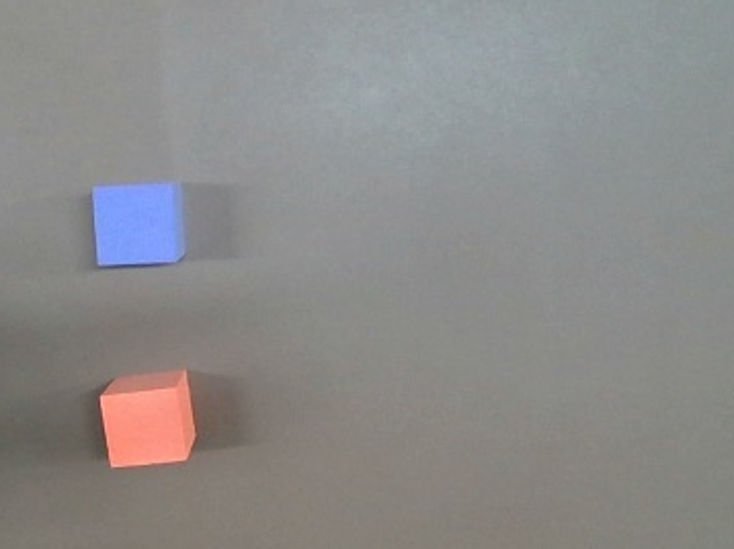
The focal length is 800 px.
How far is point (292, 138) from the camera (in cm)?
64.5
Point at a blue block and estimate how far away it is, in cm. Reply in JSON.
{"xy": [136, 216], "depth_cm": 60.0}
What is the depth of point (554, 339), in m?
0.665
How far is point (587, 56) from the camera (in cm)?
62.6
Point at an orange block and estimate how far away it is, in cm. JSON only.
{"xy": [144, 406], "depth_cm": 62.7}
